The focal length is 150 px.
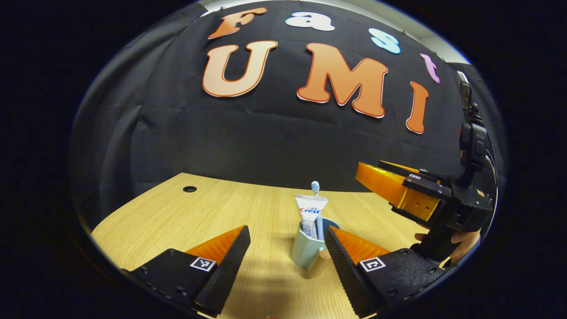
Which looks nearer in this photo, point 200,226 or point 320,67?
point 200,226

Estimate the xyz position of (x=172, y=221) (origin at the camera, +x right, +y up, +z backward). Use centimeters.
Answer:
(-31.9, -19.7, -29.3)

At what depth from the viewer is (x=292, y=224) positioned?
0.393 m

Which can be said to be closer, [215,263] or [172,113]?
[215,263]

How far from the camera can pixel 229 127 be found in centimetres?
55.0

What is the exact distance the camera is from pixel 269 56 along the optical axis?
1.514 feet

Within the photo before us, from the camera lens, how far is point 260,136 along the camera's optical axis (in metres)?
0.560

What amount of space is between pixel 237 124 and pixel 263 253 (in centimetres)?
50.5

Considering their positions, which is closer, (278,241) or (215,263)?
(215,263)

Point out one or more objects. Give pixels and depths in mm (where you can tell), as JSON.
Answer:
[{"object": "counter", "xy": [174, 220], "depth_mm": 300}, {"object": "toothpaste", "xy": [310, 213]}, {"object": "toothbrush", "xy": [315, 187]}, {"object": "cup", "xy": [305, 250], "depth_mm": 215}]

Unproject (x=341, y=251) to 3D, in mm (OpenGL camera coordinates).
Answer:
(45, -80, -86)

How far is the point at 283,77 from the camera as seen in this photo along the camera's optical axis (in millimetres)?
490

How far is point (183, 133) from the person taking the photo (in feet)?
1.818

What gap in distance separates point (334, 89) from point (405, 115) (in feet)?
1.255

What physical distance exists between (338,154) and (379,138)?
22.0 cm

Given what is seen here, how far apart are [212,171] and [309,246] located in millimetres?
550

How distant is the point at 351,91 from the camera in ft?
1.605

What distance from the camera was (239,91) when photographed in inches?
19.97
